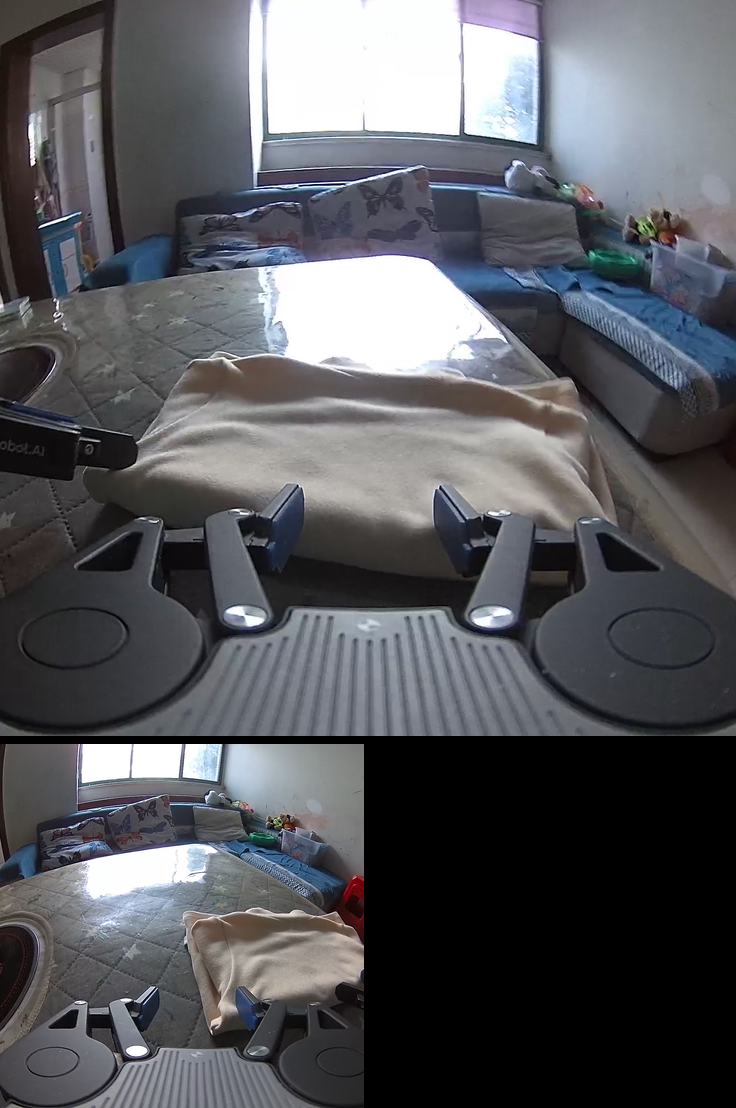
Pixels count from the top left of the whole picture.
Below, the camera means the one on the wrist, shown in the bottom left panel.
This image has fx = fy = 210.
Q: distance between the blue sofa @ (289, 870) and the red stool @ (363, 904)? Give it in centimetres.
approx. 70 cm
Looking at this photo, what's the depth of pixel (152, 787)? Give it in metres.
approx. 2.26 m
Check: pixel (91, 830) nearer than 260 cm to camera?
yep
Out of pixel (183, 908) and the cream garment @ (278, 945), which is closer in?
the cream garment @ (278, 945)
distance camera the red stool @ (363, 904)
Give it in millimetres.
approx. 1185 mm
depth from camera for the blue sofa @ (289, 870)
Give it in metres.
approx. 1.42 m
